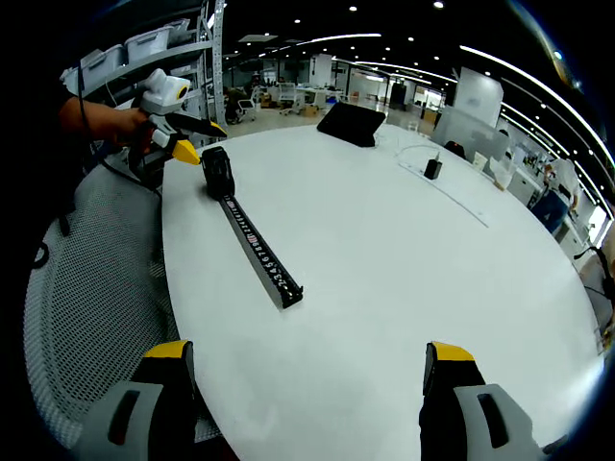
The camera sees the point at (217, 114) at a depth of 861 millimeters.
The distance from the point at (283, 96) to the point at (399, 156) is 4267 millimeters.
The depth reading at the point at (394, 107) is 4391 millimeters.
